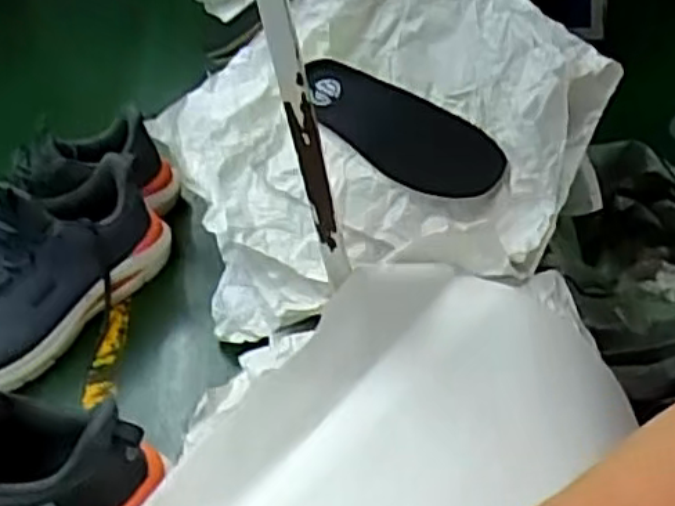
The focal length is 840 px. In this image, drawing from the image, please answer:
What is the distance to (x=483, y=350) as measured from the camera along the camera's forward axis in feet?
2.437

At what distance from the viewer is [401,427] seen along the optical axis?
70.0cm

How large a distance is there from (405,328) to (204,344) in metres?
0.254

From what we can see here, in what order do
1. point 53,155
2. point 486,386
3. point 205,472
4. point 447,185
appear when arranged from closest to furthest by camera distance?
point 205,472
point 486,386
point 447,185
point 53,155

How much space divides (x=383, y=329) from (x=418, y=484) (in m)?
0.140

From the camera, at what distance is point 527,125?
80.0cm

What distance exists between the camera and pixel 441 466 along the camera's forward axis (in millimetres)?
694

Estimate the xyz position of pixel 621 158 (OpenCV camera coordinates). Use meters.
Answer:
(0.460, -0.154, 1.317)

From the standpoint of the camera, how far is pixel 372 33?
0.927 metres

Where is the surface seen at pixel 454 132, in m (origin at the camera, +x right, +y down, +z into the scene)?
(0.122, -0.126, 0.863)

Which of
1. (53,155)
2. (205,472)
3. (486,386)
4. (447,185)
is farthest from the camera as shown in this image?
(53,155)

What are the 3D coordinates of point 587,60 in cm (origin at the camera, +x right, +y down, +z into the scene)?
(23.5, -18.2, 77.0)

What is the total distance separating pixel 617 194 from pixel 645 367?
451 millimetres

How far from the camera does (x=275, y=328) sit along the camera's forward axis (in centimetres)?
85.6

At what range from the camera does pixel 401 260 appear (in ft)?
2.671

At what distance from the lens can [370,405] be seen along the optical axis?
707mm

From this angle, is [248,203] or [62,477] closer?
[62,477]

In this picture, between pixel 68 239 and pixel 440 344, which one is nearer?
pixel 440 344

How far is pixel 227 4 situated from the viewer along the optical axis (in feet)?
4.502

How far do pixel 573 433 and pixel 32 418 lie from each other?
453 millimetres

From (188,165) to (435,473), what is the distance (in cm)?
48.7

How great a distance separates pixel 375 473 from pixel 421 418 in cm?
5.9

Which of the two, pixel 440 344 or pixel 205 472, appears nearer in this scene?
pixel 205 472
